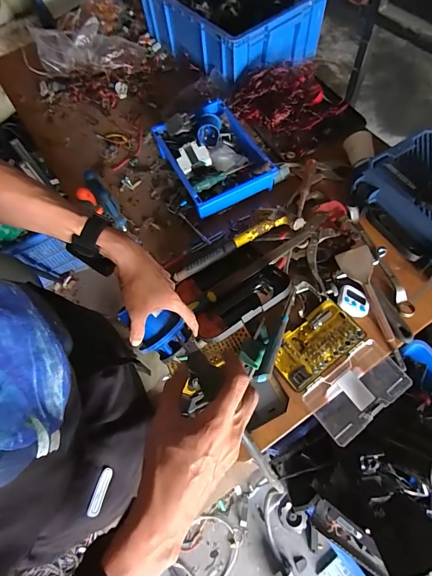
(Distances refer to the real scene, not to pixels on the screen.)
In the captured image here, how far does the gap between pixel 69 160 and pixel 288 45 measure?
74.4 centimetres

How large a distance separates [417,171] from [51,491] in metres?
0.85

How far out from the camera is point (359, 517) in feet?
2.46

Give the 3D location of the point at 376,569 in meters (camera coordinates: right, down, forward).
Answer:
(0.378, 0.661, 0.778)

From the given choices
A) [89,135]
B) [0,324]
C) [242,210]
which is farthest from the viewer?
[89,135]

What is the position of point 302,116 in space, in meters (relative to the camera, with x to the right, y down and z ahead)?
(0.234, -0.462, 0.895)

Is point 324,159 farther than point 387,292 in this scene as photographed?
Yes

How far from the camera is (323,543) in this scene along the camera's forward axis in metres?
1.15

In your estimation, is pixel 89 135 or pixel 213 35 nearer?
pixel 213 35

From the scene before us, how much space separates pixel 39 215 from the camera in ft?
1.31

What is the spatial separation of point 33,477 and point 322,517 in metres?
0.83

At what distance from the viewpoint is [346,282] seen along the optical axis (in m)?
0.73

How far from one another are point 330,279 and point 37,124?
1.06 metres

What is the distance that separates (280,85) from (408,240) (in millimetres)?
541

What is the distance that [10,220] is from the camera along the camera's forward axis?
41.2cm

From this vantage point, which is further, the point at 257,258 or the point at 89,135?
the point at 89,135

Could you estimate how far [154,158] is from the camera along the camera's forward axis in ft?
3.16

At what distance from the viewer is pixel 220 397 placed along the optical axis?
0.31 meters

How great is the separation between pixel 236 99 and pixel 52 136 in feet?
1.95

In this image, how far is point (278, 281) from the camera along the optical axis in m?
0.70

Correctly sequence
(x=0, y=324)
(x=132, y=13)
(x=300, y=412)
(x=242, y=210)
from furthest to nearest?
(x=132, y=13)
(x=242, y=210)
(x=300, y=412)
(x=0, y=324)

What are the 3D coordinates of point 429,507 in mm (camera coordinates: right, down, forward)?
(504, 519, 784)

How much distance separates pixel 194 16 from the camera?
0.92m
